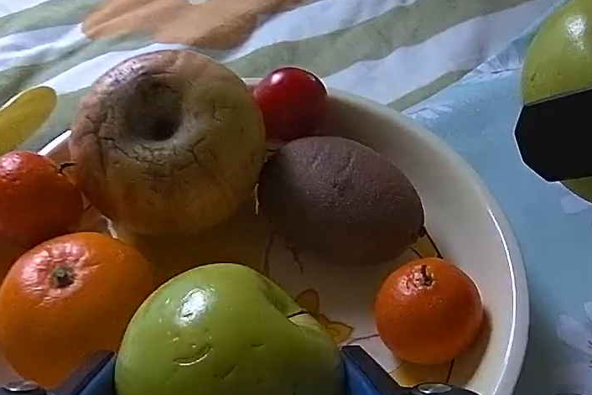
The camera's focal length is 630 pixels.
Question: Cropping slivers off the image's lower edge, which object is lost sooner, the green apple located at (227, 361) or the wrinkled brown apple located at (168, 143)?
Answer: The green apple

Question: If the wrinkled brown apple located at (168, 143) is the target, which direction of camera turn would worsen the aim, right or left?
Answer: Right

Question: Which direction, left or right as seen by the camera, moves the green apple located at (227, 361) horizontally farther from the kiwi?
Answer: Left

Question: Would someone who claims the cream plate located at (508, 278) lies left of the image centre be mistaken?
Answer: Yes

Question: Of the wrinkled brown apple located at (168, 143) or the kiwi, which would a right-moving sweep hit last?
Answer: The kiwi

